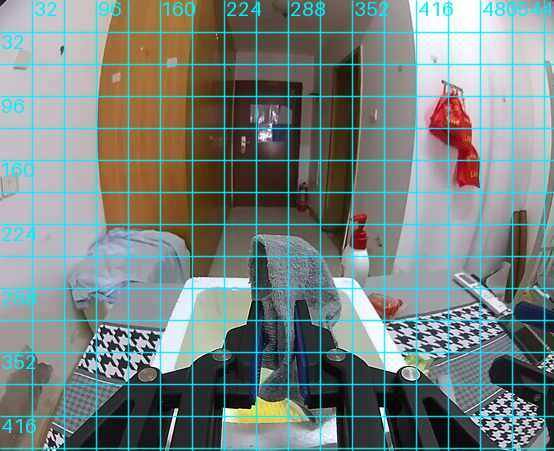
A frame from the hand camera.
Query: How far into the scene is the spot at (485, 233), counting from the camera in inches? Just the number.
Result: 56
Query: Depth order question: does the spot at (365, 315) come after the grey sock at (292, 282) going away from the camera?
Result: Yep.
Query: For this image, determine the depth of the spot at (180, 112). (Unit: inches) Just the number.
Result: 44
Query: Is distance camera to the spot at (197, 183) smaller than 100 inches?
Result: Yep.
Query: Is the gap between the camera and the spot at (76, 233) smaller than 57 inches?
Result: Yep.
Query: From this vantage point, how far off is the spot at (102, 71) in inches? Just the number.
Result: 38
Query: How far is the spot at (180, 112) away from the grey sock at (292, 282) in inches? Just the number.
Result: 51
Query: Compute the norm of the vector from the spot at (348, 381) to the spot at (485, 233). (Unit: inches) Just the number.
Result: 83
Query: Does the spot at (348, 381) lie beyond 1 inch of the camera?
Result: Yep.
